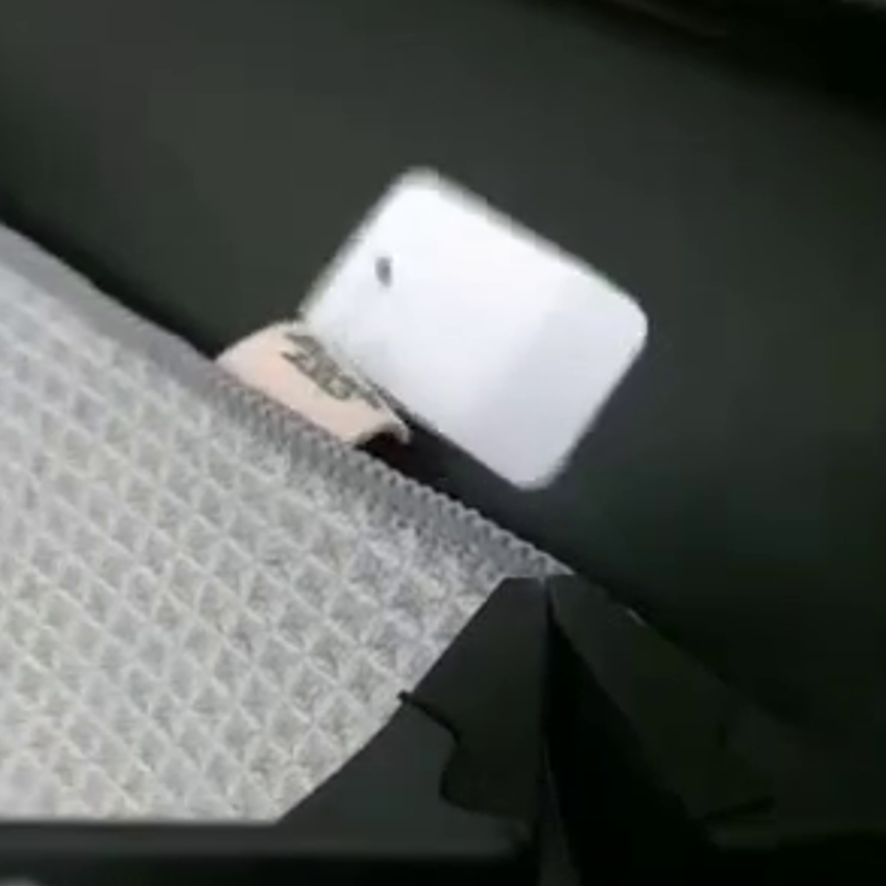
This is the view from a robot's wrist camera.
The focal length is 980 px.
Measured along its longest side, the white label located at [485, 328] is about 54 millimeters.
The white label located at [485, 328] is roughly 38 millimeters across.
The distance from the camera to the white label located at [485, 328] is 167 millimeters.
